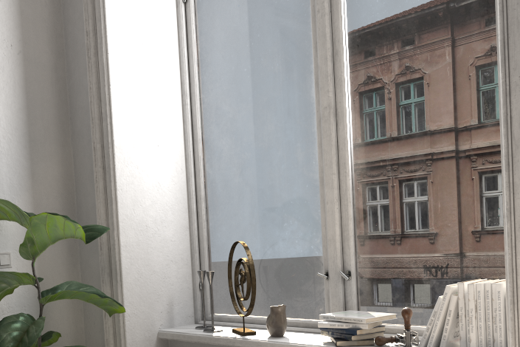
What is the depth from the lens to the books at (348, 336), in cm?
259.5
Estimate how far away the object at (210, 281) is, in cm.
313.9
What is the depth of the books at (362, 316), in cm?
257.8
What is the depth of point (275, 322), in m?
2.814
